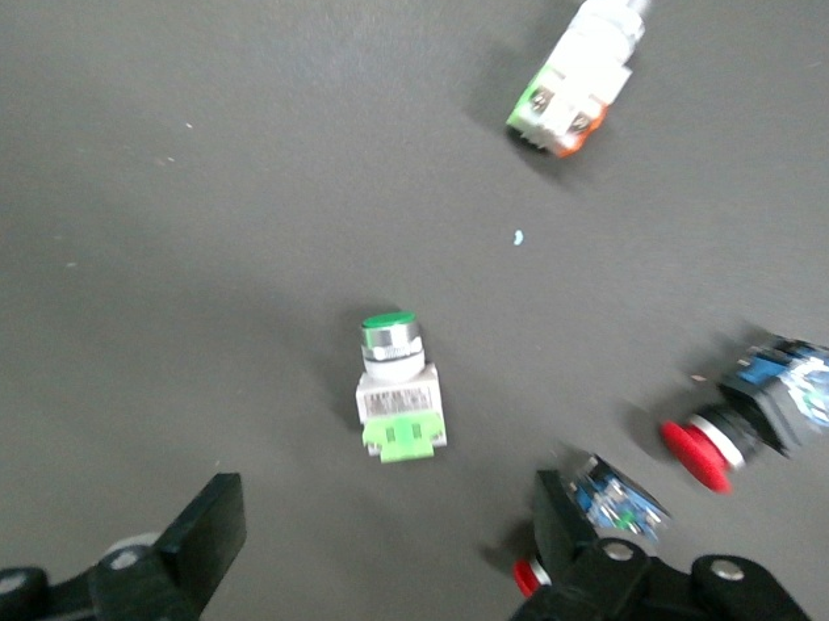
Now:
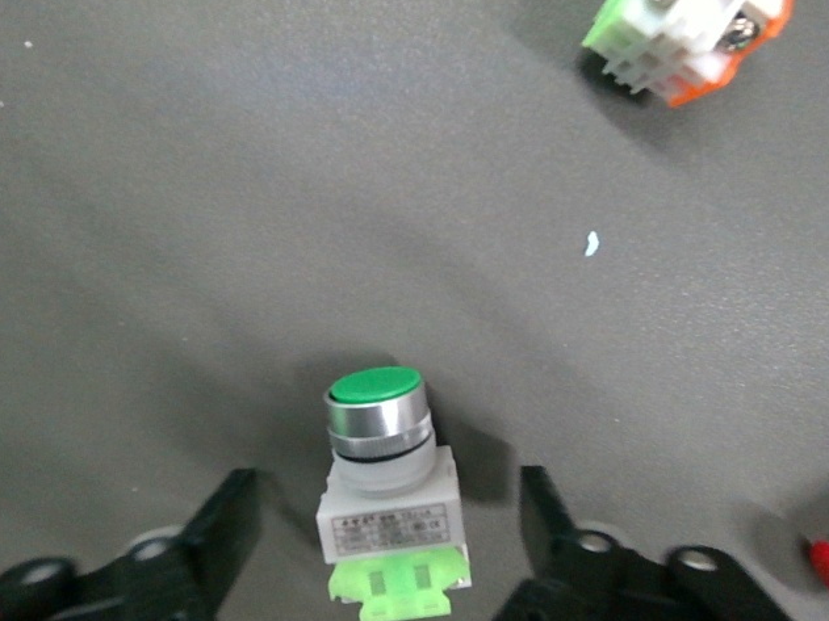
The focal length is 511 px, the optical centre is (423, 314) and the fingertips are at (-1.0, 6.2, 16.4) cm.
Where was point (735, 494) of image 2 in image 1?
[616, 396]
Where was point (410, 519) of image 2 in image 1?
[409, 395]
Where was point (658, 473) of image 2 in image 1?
[567, 383]
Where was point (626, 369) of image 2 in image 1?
[542, 314]
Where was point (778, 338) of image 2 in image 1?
[636, 294]
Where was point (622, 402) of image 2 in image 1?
[540, 336]
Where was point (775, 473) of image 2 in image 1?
[641, 382]
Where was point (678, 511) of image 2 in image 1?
[581, 408]
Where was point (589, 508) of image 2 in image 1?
[522, 405]
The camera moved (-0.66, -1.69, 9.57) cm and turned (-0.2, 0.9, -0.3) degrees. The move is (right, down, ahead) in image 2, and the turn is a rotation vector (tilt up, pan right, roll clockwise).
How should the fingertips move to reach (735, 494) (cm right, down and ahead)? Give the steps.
In image 1: (616, 396)
Lens distortion: small
Corrected for the turn = (616, 396) rotated by (0.2, -0.9, 0.3) degrees = (606, 395)
Shift in x = 606 - 735 = -129 px
Pixels from centre = 606 - 423 = 183 px
Depth = (focal length · move right - pixels from centre · move ahead) / shift = (511 · (-0.66) - 183 · 9.57) / (-129) = (-337.26 - 1751.31) / (-129) = -2088.57 / (-129) = 16.2 cm
Right of the camera = (x - centre x) · depth / focal length = (735 - 423) · 16.2 / 511 = 9.9 cm
Down from the camera = (y - centre y) · depth / focal length = (494 - 314) · 16.2 / 511 = 5.7 cm
Offset = (right, down, depth) - fingertips = (9.9, 5.7, 16.2) - (-1.0, 6.2, 16.4) = (10.9, -0.5, -0.2) cm
Would the fingertips close on that exact spot? no
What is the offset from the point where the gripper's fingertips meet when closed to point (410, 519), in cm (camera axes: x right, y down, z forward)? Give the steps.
In image 1: (409, 395)
Lens distortion: small
Corrected for the turn = (409, 395) rotated by (0.2, -0.9, 0.3) degrees = (401, 393)
Shift in y = 393 - 519 = -126 px
Pixels from centre = 393 - 314 = 79 px
Depth = (focal length · move down - pixels from centre · move ahead) / shift = (511 · (-1.69) - 79 · 9.57) / (-126) = (-863.59 - 756.03) / (-126) = -1619.62 / (-126) = 12.9 cm
Right of the camera = (x - centre x) · depth / focal length = (410 - 423) · 12.9 / 511 = -0.3 cm
Down from the camera = (y - centre y) · depth / focal length = (519 - 314) · 12.9 / 511 = 5.2 cm
Offset = (right, down, depth) - fingertips = (-0.3, 5.2, 12.9) - (-1.0, 6.2, 16.4) = (0.7, -1.0, -3.5) cm
Would the fingertips close on that exact spot? maybe
